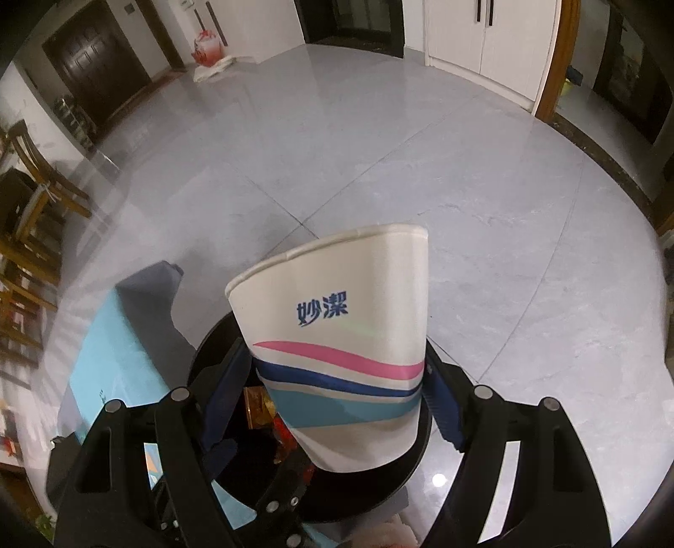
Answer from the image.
1. Tell me the distance from the viewpoint to point (x=291, y=275). Round it.
about 8 cm
2. Which sits further from the lens, point (x=117, y=290) or point (x=389, y=301)?
point (x=117, y=290)
3. Work out how far point (x=198, y=205) is from the camera's viewpoint. Round it.
about 81 cm
4. So how far away from us is point (x=319, y=339) in this picture? Round it.
about 8 cm
5. Out of point (x=268, y=323) and point (x=415, y=89), which is closer in?
point (x=268, y=323)
6. How far is point (x=198, y=205) to point (x=319, y=339)? Round it.
about 91 cm
7. Based on this photo, what's the distance between point (x=117, y=290) and point (x=389, y=301)? Round it.
about 45 cm
